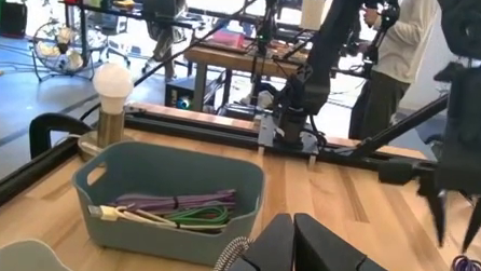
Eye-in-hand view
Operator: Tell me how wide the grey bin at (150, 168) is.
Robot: 0.199 m
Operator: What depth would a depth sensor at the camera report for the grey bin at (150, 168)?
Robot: 0.485 m
